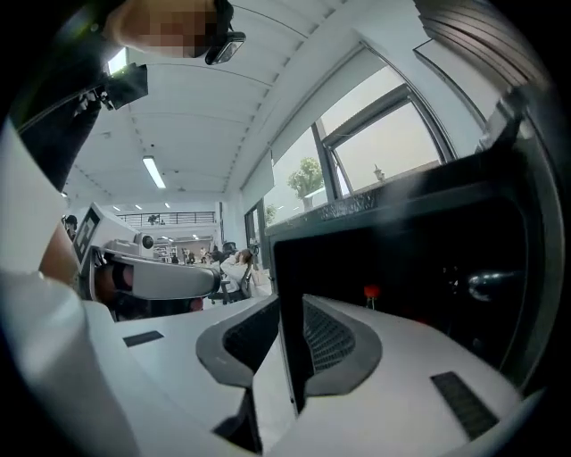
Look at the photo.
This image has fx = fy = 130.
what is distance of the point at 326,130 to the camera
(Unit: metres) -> 1.11 metres
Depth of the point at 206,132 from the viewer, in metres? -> 1.66 metres
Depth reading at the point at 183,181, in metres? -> 2.72 metres
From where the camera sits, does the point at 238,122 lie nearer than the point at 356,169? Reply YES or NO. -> NO
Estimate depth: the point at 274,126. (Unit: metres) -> 1.56 metres
